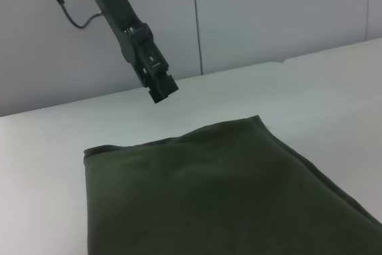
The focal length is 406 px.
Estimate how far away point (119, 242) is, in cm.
35.0
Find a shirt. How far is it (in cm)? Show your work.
Location: (215, 197)
Edge pixels: (86, 190), (342, 190)
Size in pixels = 342 - 86 = 256 px
Real size ≈ 26.0 cm
Depth = focal length · real size / size in pixels = 406 · 26.0 / 256 = 41.2 cm
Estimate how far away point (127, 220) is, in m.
0.372
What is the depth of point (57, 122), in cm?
65.8
